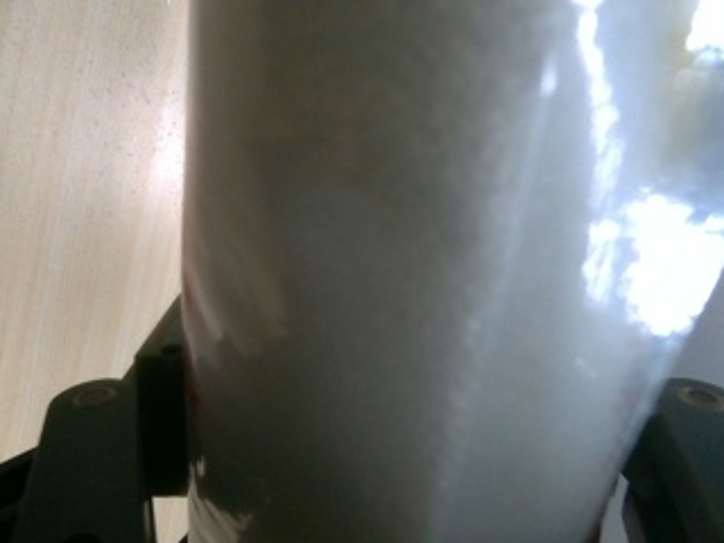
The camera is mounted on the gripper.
Looking at the surface at 35,116 and the surface at 30,394, the camera sits closer to the surface at 35,116.
Ranking the surface at 1,177 and the surface at 109,351 by depth, the farther comes out as the surface at 109,351.
From where the picture was taken, the surface at 78,290 is about 19.0 cm away.
As far as I can tell, the surface at 175,66 is 21.5 cm from the camera.
